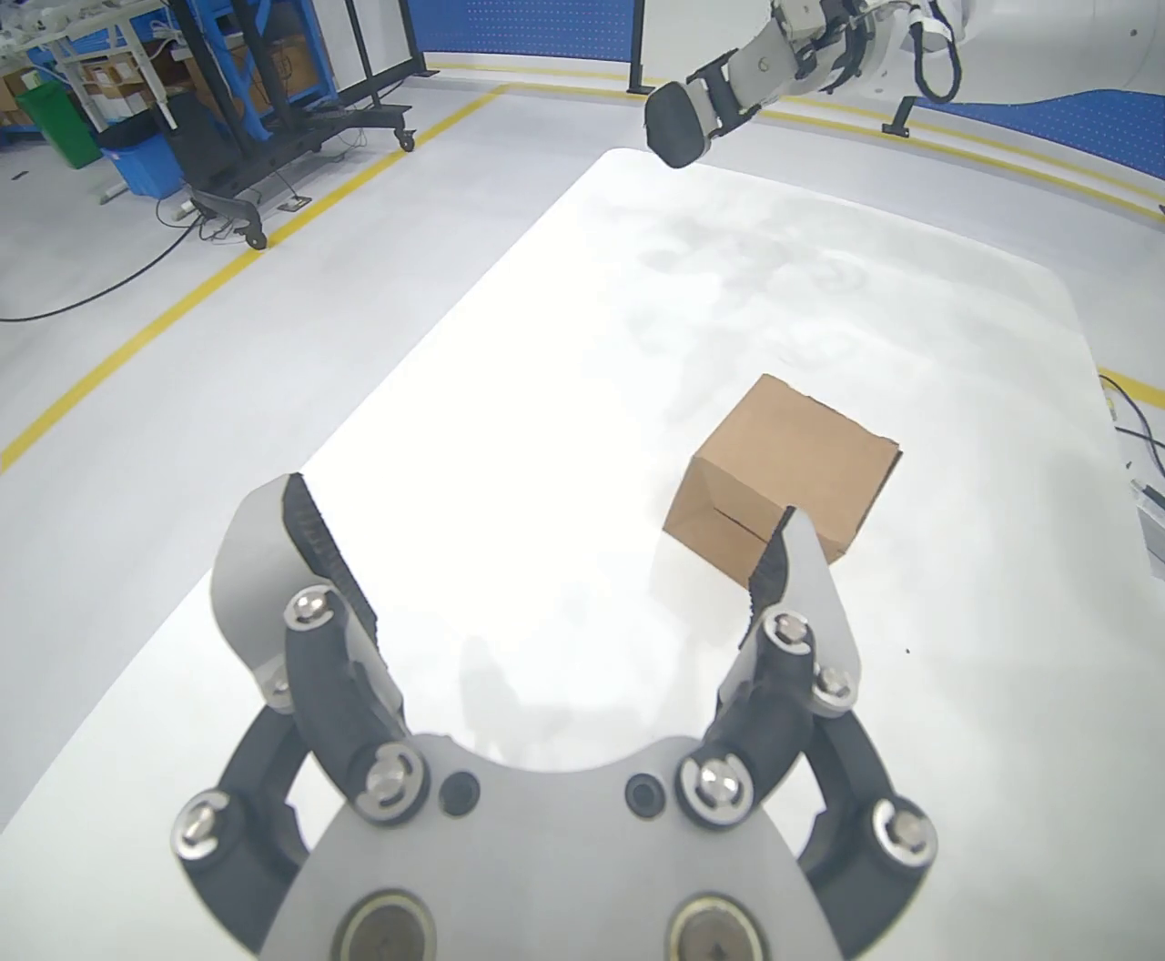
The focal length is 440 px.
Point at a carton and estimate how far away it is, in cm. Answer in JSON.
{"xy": [788, 473], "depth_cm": 21.0}
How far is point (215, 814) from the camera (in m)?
0.060
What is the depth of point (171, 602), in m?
0.891
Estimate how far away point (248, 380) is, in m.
1.251
